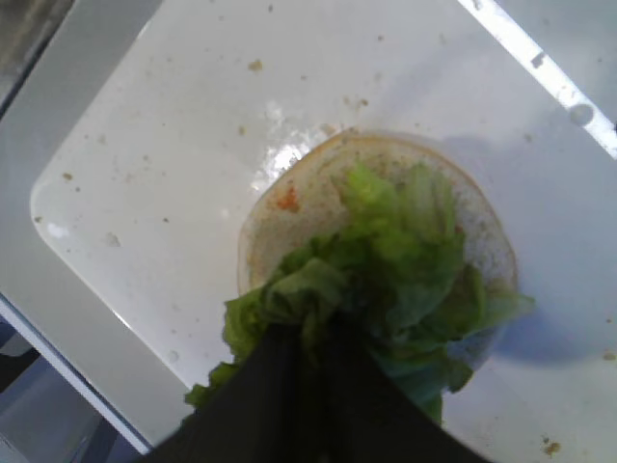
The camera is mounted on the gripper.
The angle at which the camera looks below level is 68 degrees.
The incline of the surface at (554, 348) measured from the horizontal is 0 degrees.
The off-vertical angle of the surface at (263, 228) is 72 degrees.
